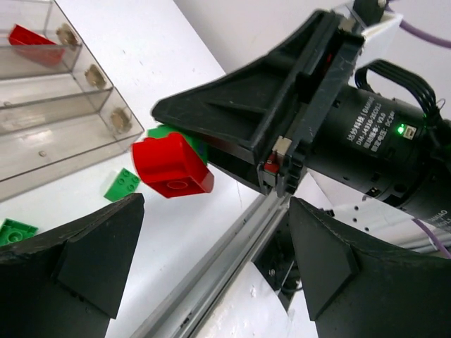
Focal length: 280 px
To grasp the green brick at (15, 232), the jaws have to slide left.
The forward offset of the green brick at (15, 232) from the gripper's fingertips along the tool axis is 5.0 centimetres.
